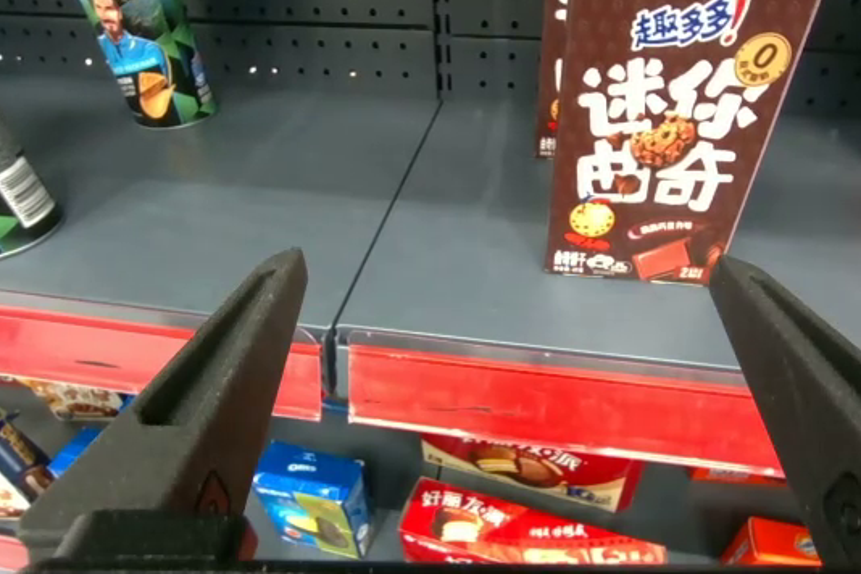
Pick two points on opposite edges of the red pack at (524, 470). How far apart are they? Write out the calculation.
Real span ≈ 24.2 cm
Edge pixels: (425, 456), (634, 487)
Span in pixels = √((634 − 425)² + (487 − 456)²) = 211 px
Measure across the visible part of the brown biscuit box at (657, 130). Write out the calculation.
Real span ≈ 8.7 cm
Edge pixels: (562, 122), (766, 140)
Span in pixels = √((766 − 562)² + (140 − 122)²) = 205 px
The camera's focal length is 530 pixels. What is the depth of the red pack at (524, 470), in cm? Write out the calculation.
Distance = focal length × real span ÷ span in pixels = 530 × 24.2 ÷ 211 = 60.8 cm
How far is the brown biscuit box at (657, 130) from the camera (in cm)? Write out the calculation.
Distance = focal length × real span ÷ span in pixels = 530 × 8.7 ÷ 205 = 22.5 cm
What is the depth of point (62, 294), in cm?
28.4
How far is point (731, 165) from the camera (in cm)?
23.4
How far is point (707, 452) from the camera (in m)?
0.244
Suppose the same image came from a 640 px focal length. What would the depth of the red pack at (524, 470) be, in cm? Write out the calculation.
Distance = focal length × real span ÷ span in pixels = 640 × 24.2 ÷ 211 = 73.4 cm
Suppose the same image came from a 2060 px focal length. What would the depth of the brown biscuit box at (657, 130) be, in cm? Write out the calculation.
Distance = focal length × real span ÷ span in pixels = 2060 × 8.7 ÷ 205 = 87.4 cm
